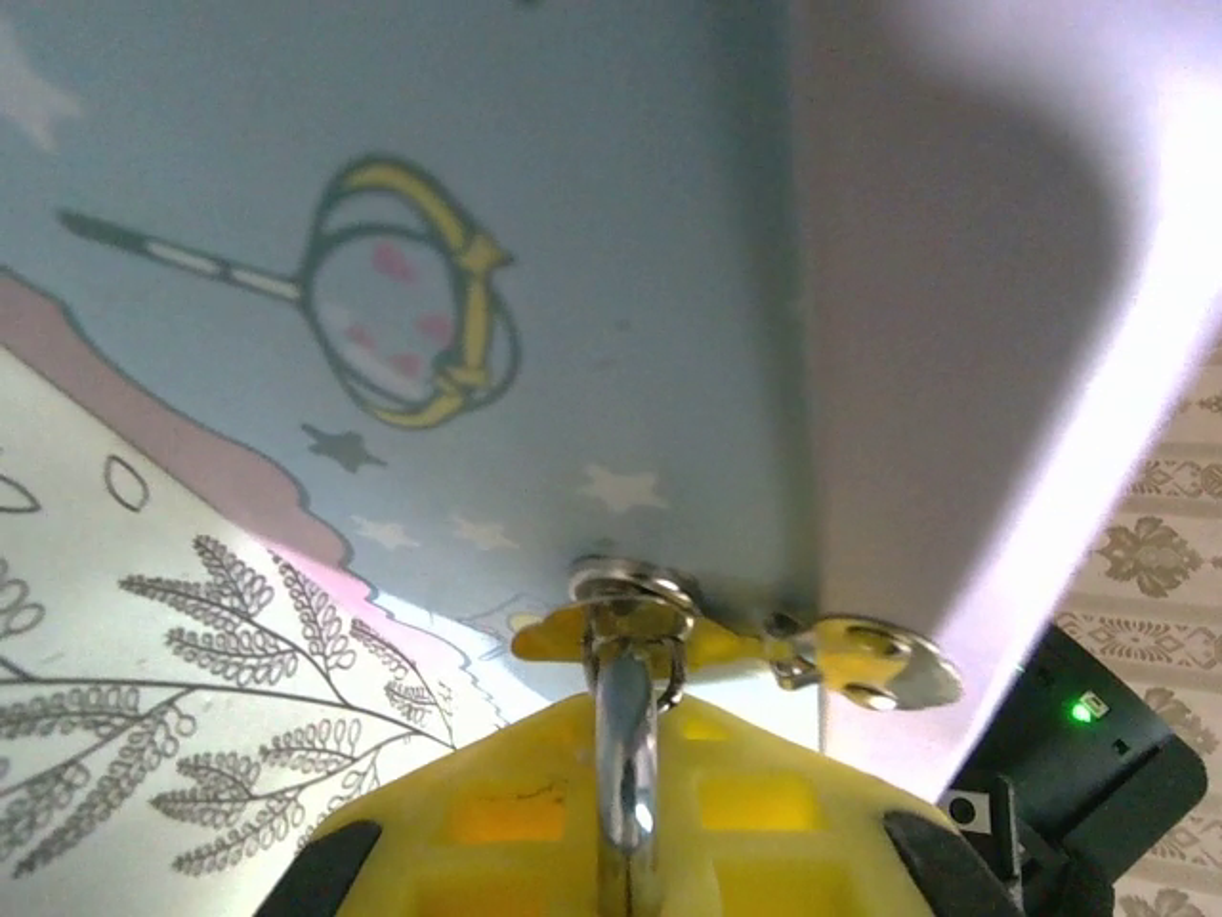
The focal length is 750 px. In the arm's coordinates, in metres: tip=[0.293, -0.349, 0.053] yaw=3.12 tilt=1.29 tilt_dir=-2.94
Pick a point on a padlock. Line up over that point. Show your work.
Padlock: at (625, 673)
Where the gripper would land: (382, 691)
Error right in the image: about -0.019 m (as if seen from straight overhead; perspective puts the point's pixel right of the landing spot)
Error up in the image: about 0.020 m
Image right, in the arm's axes = (cos(yaw), sin(yaw)) = (cos(3.12), sin(3.12)) = (-1.000, 0.022)
Image up, in the arm's axes = (-sin(yaw), cos(yaw)) = (-0.022, -1.000)
Move = error right * image right + error up * image up = -0.019 * (-1.000, 0.022) + 0.020 * (-0.022, -1.000) = (0.019, -0.020) m
New position = tip + move = (0.293, -0.349) + (0.019, -0.020) = (0.312, -0.369) m
Distance to move = sqrt(0.019^2 + (-0.020)^2) = 0.028 m
Already lined up (within 0.02 m)? 0.028 >= 0.02, so no
